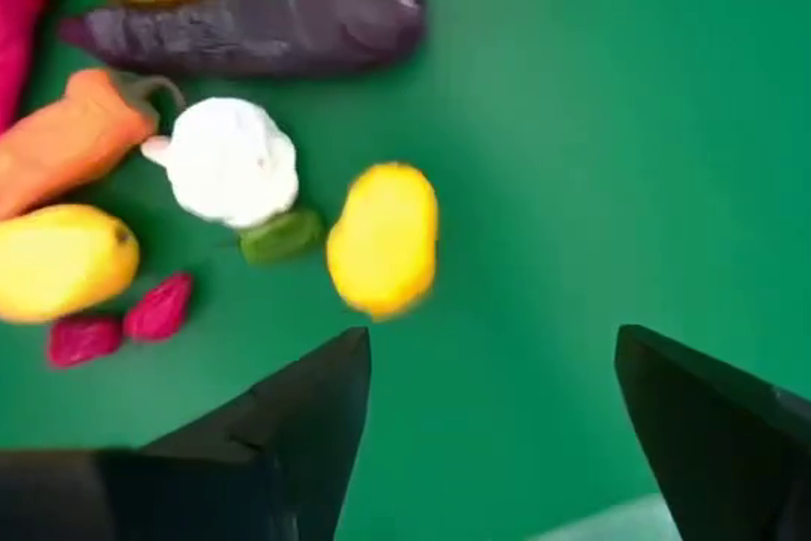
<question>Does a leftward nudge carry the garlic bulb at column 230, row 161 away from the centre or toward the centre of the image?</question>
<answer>Away from the centre</answer>
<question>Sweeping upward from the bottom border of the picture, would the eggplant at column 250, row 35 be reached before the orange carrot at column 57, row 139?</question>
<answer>No</answer>
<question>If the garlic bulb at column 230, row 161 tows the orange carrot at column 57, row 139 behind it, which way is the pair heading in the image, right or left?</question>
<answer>Right</answer>
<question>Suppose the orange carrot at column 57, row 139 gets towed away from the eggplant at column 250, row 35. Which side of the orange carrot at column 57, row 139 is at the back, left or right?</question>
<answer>Right</answer>
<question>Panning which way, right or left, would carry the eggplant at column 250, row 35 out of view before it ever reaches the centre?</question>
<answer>Right</answer>
